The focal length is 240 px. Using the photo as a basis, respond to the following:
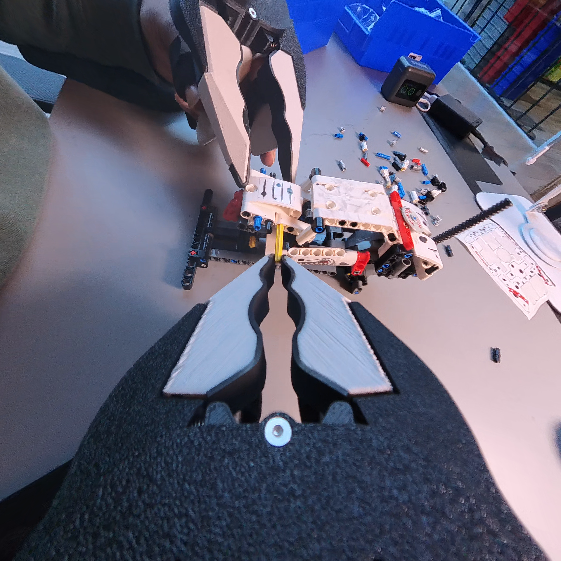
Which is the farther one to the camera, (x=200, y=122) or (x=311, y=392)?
(x=200, y=122)

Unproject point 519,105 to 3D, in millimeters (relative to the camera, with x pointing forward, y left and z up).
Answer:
(3453, -3504, 2574)

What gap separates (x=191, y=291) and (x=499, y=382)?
0.307 m

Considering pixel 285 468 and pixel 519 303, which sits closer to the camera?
pixel 285 468

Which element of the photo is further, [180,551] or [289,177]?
[289,177]

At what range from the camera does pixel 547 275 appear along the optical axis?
345mm

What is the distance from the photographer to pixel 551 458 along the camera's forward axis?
211 mm

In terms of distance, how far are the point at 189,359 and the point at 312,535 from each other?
50mm

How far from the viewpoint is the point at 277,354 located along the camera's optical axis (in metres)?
0.184

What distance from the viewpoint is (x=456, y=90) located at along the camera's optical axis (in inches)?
122.39

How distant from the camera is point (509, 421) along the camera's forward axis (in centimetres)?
21.6

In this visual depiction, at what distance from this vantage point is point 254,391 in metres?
0.073

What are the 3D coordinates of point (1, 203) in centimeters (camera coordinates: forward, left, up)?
(14.9, 17.7, 4.9)

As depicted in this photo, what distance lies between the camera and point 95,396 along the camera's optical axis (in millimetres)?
141

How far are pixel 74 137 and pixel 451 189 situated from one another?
504mm

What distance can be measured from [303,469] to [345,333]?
0.145 ft

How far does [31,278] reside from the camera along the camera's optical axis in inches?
6.26
